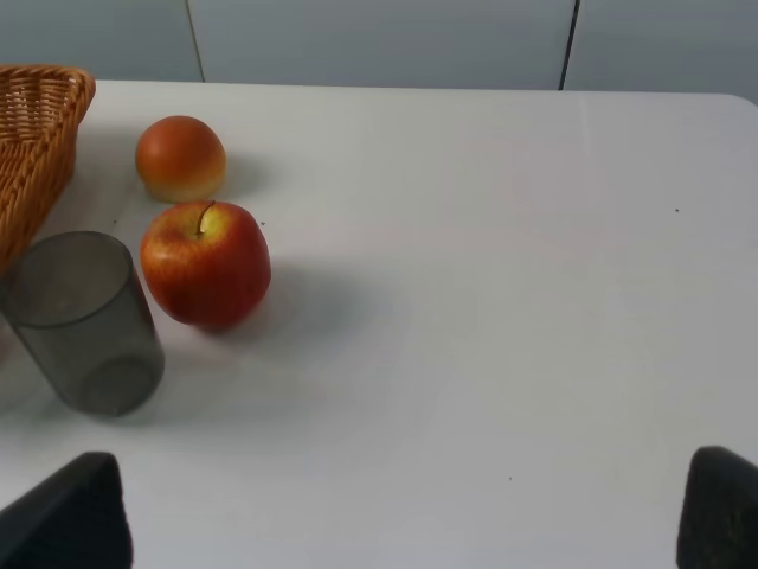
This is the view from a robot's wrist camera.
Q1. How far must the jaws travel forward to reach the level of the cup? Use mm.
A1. Approx. 222 millimeters.

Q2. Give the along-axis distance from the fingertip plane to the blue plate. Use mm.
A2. I don't see the blue plate anywhere in the frame.

